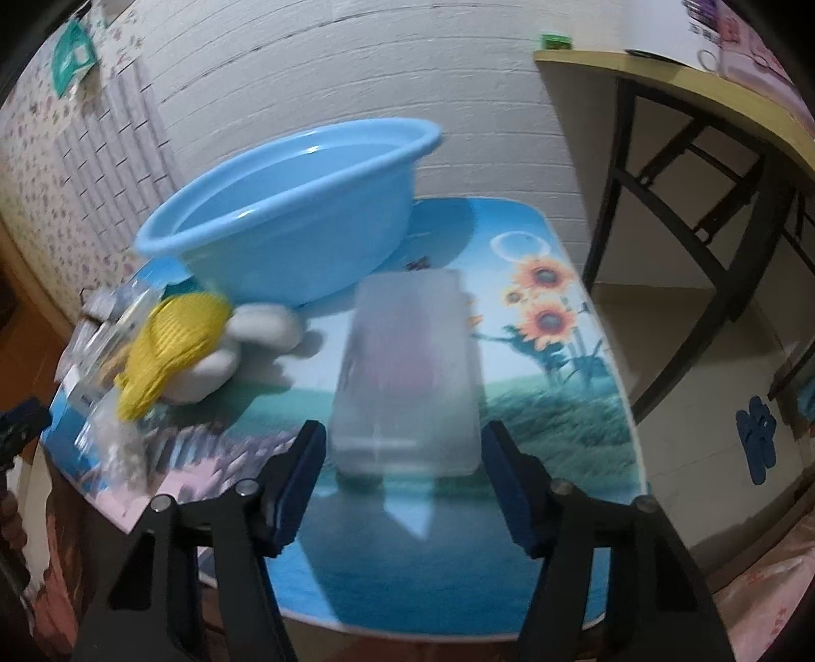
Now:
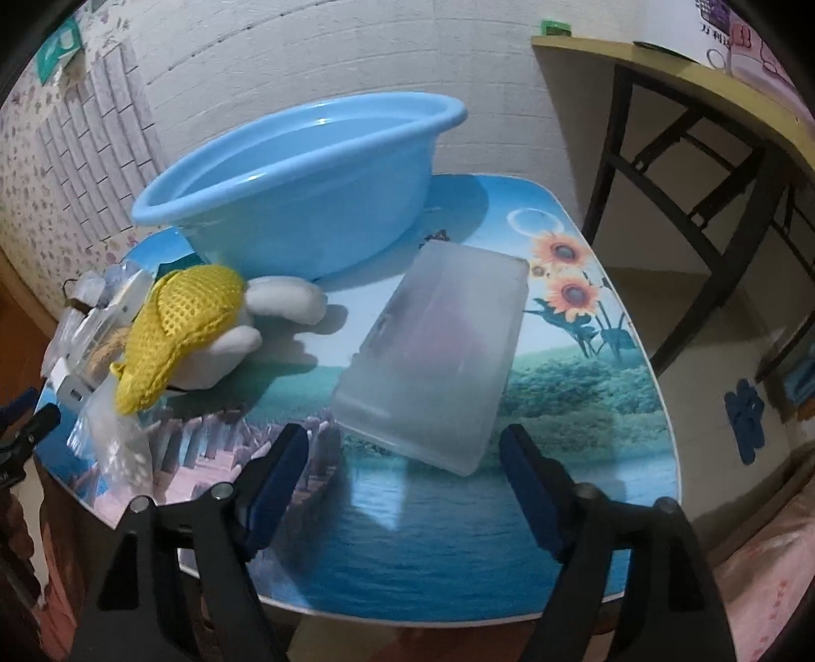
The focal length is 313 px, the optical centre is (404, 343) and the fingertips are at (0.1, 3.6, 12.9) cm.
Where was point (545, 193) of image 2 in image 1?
[535, 215]
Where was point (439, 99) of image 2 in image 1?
[420, 124]
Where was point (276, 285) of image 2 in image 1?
[255, 314]
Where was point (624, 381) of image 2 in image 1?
[591, 412]
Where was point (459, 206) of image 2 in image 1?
[446, 231]
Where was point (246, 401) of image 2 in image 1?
[229, 416]
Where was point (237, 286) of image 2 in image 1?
[222, 314]
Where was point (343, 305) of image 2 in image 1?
[322, 330]
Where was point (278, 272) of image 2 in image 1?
[266, 298]
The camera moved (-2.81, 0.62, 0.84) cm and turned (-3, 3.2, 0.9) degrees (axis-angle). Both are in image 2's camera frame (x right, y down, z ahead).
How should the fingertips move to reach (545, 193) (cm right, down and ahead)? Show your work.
Same point in image 1: (535, 215)
Lens distortion: too large to triangulate
Depth by eye ≈ 26.4 cm
Right of the camera ≈ 14.0 cm
Down from the camera ≈ -15.0 cm
From the fingertips = (right, down, depth) - fingertips = (14.0, -15.0, 26.4) - (0.1, 3.6, 12.9) = (13.9, -18.6, 13.5) cm
Between the fingers? no
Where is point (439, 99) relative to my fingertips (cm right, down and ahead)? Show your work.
Same point in image 1: (420, 124)
Lens distortion: too large to triangulate
Depth by eye ≈ 19.1 cm
Right of the camera ≈ 2.8 cm
Down from the camera ≈ -19.3 cm
From the fingertips = (right, down, depth) - fingertips = (2.8, -19.3, 19.1) - (0.1, 3.6, 12.9) = (2.7, -22.9, 6.2) cm
Between the fingers? no
